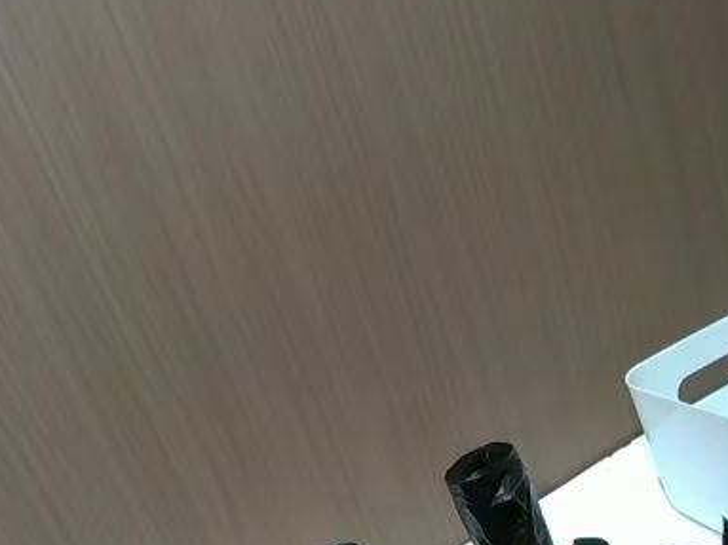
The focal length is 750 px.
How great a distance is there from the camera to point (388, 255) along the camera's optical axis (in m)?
0.574

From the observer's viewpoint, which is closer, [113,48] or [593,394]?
[113,48]

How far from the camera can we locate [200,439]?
0.522 metres

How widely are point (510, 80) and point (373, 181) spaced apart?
0.146 meters

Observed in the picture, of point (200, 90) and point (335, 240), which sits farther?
point (335, 240)

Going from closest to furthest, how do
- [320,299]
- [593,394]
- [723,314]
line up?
[320,299] → [593,394] → [723,314]

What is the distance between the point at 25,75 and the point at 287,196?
0.180 metres

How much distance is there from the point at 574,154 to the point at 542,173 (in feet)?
0.122

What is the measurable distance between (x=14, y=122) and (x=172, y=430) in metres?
0.220

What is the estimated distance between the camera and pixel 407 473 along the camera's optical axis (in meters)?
0.591

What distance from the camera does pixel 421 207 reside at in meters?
0.582

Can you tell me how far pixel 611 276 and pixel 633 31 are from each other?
0.212 meters

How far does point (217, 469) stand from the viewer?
0.528m

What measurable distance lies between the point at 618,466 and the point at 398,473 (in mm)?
209

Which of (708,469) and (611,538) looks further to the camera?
(611,538)

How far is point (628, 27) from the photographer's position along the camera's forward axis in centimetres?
65.2

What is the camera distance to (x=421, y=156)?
1.903ft

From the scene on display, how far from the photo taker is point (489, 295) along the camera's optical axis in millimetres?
612

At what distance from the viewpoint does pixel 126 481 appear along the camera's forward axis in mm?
503

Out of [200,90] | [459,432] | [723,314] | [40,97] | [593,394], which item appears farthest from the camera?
[723,314]

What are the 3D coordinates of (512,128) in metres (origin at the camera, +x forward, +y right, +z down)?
(0.611, 0.120, -0.116)

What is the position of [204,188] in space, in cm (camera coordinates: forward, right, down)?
(51.7, -10.8, -5.6)

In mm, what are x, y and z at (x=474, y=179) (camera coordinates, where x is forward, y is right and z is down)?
(600, 88, -73)
